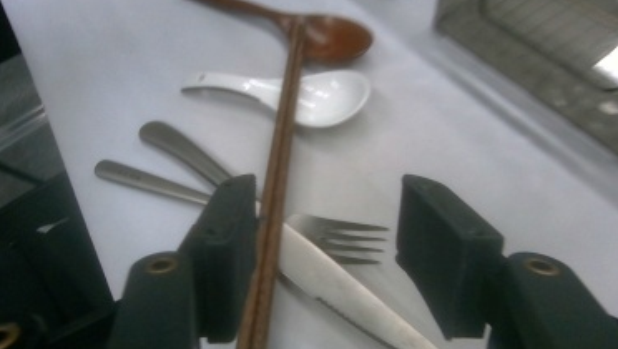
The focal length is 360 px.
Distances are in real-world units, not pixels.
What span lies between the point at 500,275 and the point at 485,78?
19.0cm

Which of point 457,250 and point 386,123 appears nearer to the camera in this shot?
point 457,250

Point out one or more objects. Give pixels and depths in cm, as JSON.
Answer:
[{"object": "knife", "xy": [351, 298], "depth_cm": 16.9}, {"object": "wooden spoon", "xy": [326, 34], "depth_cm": 24.0}, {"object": "white counter", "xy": [95, 77], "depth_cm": 27.1}, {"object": "white spoon", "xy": [309, 98], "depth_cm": 22.2}, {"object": "fork", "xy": [309, 226], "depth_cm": 19.5}]

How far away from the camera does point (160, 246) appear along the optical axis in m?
0.20

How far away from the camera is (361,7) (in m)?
0.27

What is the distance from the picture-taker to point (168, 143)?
23.2 centimetres

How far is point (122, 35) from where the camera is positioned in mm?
289

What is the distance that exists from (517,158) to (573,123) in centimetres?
3.6

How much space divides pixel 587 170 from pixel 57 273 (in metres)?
0.33

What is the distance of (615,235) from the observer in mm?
178

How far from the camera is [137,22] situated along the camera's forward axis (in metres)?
0.29

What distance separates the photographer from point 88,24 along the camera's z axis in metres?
0.30

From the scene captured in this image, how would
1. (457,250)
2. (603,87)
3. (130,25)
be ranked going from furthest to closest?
(130,25) → (603,87) → (457,250)

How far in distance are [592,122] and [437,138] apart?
76mm

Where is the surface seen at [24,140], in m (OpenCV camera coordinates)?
(-0.898, -0.108, 1.096)

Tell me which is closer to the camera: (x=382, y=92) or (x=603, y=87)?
(x=603, y=87)

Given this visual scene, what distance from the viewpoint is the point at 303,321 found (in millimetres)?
176

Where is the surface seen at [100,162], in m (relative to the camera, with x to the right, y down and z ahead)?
(-0.138, -0.008, 0.232)
